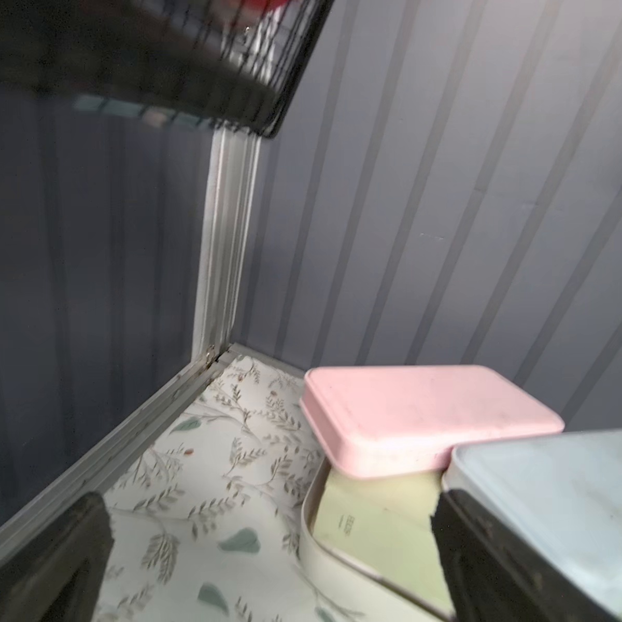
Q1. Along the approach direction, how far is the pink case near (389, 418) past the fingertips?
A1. 11.3cm

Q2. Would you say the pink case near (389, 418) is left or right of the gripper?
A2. right

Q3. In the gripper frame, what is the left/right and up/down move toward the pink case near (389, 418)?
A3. 7.9cm right and 7.5cm down

